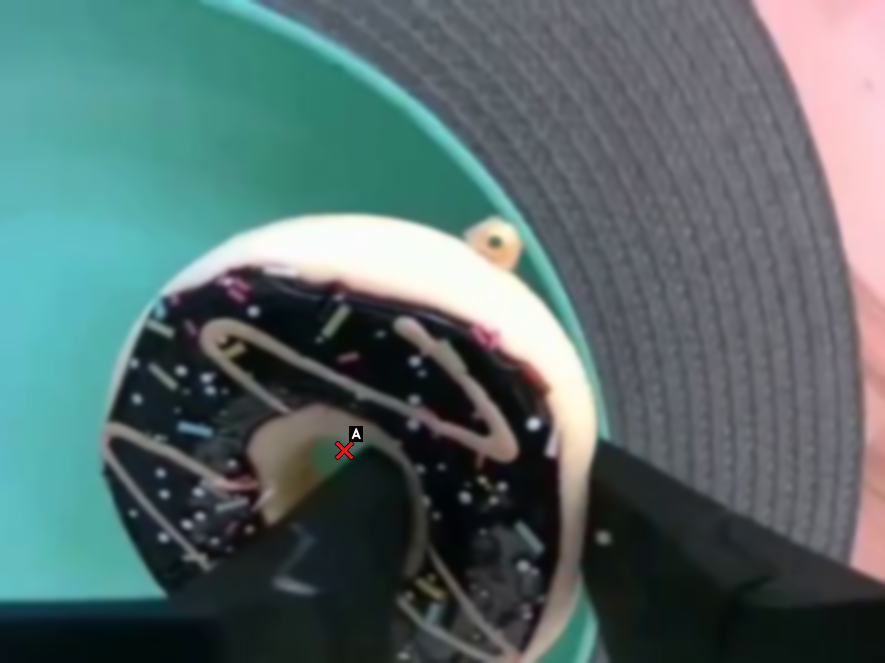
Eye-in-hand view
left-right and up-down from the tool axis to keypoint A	2.4 centimetres left / 0.9 centimetres up
